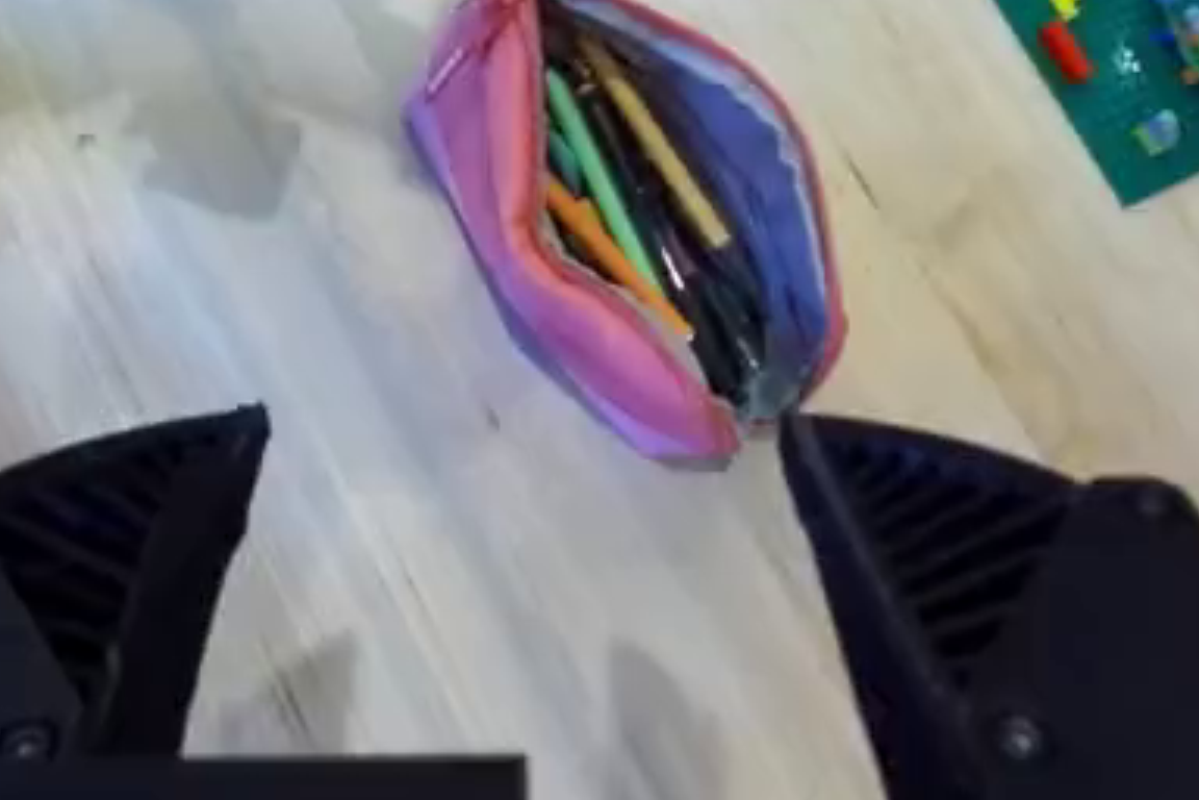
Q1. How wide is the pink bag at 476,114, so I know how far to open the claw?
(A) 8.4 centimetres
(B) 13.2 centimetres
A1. (B)

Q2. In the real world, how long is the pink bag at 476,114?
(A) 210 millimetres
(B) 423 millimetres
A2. (A)

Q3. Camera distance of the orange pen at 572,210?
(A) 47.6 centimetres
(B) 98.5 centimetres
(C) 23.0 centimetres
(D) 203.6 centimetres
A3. (A)

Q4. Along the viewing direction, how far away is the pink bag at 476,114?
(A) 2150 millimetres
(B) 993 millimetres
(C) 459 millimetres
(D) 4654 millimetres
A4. (C)

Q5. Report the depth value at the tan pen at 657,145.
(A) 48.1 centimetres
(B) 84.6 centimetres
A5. (A)

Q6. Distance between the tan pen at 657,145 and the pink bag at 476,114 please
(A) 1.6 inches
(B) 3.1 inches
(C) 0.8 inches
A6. (B)

